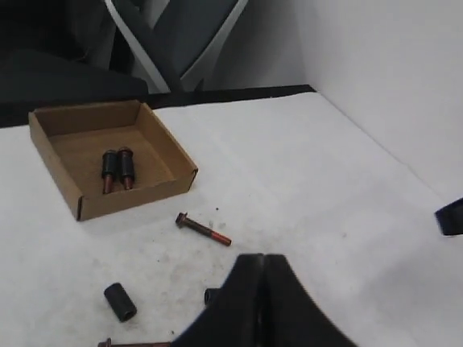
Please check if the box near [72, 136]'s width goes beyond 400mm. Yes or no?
no
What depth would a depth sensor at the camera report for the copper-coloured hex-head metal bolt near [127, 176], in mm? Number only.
506
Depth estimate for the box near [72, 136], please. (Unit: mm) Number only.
541
